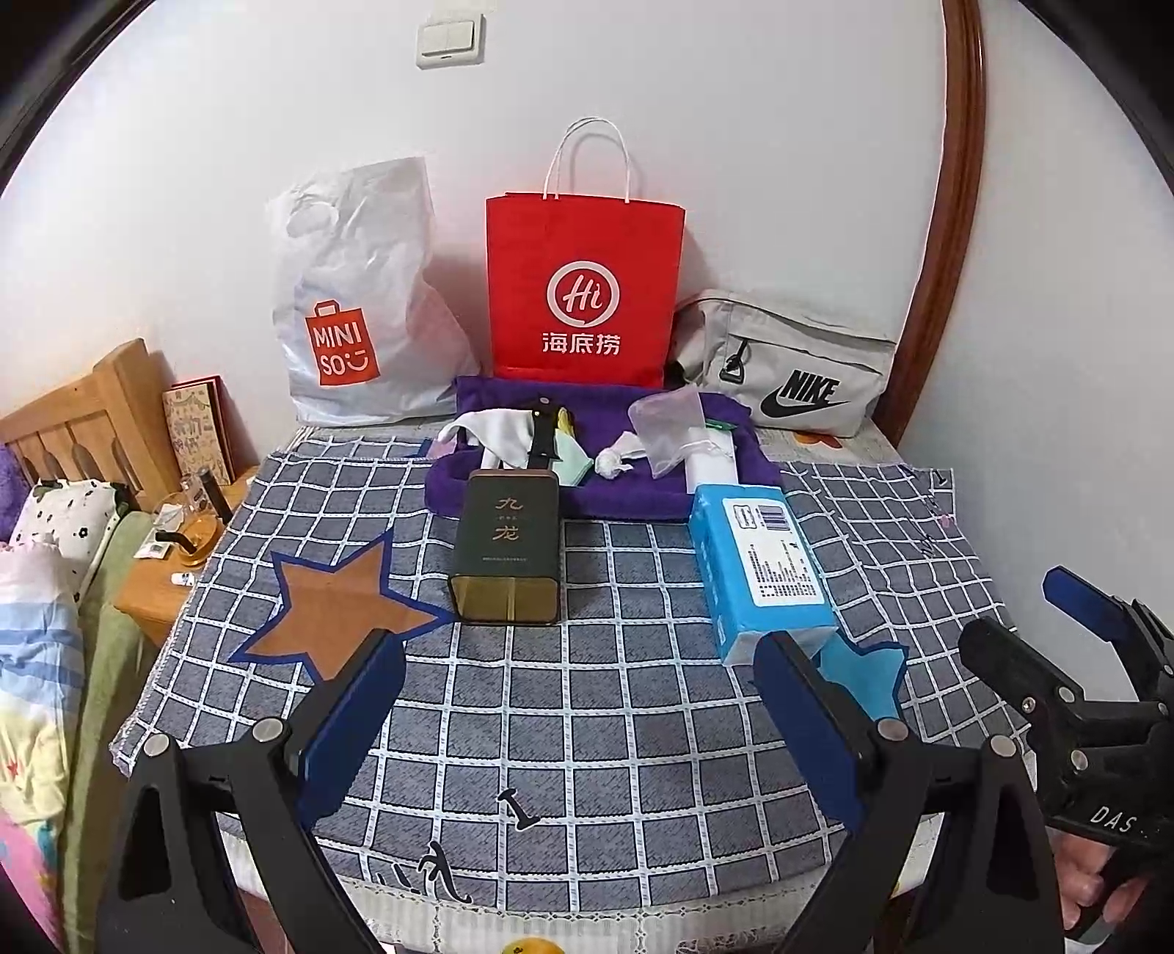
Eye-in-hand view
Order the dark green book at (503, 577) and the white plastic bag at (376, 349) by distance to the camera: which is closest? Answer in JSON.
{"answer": "dark green book"}

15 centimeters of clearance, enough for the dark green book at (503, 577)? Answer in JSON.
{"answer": true}

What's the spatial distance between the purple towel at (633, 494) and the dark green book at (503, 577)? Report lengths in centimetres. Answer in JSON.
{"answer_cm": 16}

